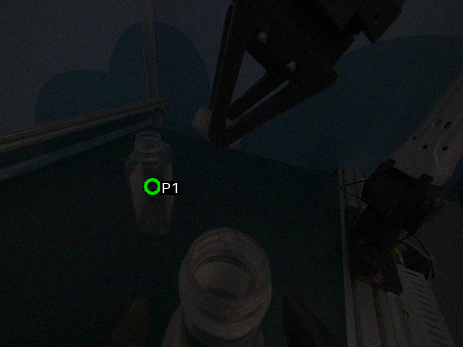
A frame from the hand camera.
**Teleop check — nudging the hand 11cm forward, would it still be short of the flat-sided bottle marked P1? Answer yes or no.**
Yes

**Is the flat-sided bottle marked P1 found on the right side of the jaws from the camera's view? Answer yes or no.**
No

